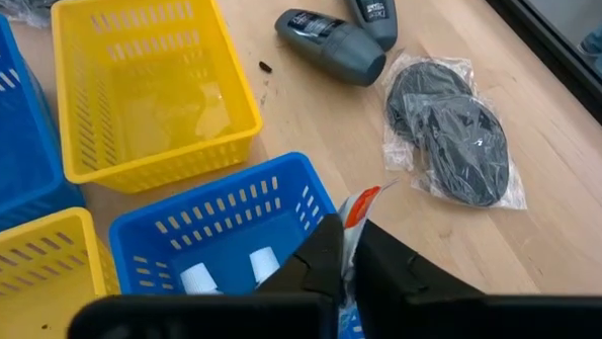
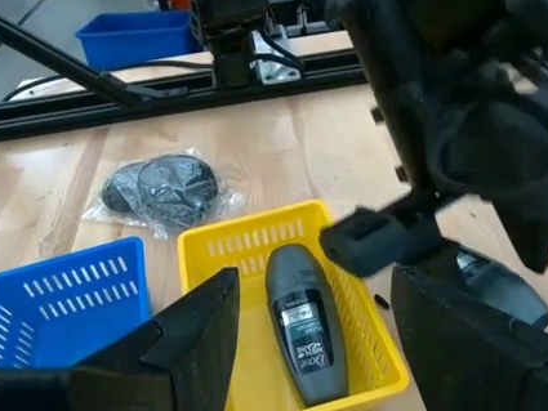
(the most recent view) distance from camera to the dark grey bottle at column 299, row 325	27 centimetres
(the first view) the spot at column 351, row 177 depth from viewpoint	26 centimetres
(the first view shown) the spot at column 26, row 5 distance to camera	30 centimetres
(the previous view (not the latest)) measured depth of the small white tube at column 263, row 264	20 centimetres
